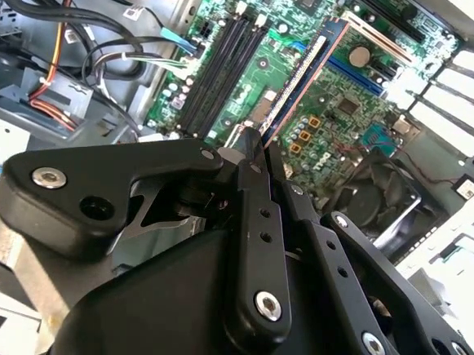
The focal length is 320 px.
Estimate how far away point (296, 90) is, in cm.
14.9
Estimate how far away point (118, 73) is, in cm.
34.5
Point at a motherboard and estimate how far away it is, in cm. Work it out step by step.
Location: (257, 33)
Edge pixels: (195, 17), (397, 114)
Apparent size = √((397 - 195)² + (114 - 17)²) = 224 px
Real size ≈ 23.8 cm
Distance from the camera = focal length × real size / apparent size = 320 × 23.8 / 224 = 34.0 cm
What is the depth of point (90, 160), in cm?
7.9
